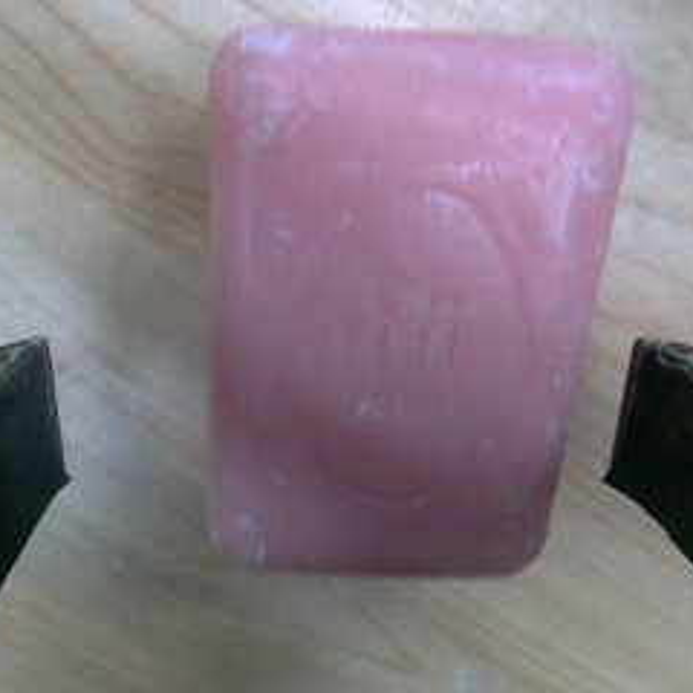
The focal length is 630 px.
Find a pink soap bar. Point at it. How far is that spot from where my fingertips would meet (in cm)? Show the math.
Where the fingertips would meet: at (351, 394), depth ≈ 11.2 cm
Pink soap bar: at (420, 151), depth ≈ 6.9 cm
Ahead = object depth - fingertip depth = 6.9 - 11.2 = -4.3 cm
Right of the fingertips ≈ 0.4 cm
Down from the fingertips ≈ -3.0 cm
Distance = sqrt(ahead^2 + right^2 + down^2) = sqrt((-4.3)^2 + 0.4^2 + (-3.0)^2) = 5.3 cm
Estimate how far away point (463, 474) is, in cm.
8.1
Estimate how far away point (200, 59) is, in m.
0.093
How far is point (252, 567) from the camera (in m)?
0.088
